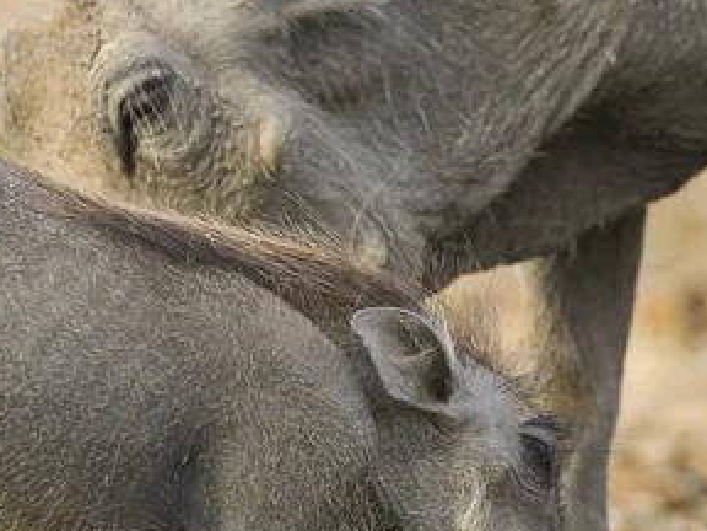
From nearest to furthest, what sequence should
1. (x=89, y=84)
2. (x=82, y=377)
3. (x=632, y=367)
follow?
1. (x=82, y=377)
2. (x=89, y=84)
3. (x=632, y=367)

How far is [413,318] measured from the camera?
10029mm

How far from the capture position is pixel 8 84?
11.9m

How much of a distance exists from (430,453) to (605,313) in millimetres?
3573

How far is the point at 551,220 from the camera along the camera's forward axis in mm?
12706

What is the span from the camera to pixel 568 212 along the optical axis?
1272cm

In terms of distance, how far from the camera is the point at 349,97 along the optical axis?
12.0 metres

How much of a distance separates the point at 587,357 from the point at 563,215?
868 millimetres

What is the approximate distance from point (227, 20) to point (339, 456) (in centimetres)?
202

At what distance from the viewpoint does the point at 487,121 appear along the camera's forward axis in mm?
12143

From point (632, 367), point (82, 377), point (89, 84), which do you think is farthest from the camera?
point (632, 367)

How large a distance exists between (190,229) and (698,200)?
57.1ft

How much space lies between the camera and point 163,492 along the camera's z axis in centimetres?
976

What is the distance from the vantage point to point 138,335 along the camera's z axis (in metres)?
9.66

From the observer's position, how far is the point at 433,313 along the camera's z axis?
34.4 ft

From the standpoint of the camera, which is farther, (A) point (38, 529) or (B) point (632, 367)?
(B) point (632, 367)

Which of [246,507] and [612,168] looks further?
[612,168]

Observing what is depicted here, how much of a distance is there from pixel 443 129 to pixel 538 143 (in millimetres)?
286

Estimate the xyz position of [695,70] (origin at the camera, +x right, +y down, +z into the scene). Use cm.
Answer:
(81, -46, 1201)

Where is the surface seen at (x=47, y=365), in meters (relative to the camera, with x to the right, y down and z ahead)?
(-0.57, 0.19, 9.50)

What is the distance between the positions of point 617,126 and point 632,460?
5.38 meters

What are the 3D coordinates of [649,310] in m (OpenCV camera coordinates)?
(1.37, 0.21, 23.51)

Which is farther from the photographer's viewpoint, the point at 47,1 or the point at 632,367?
the point at 632,367
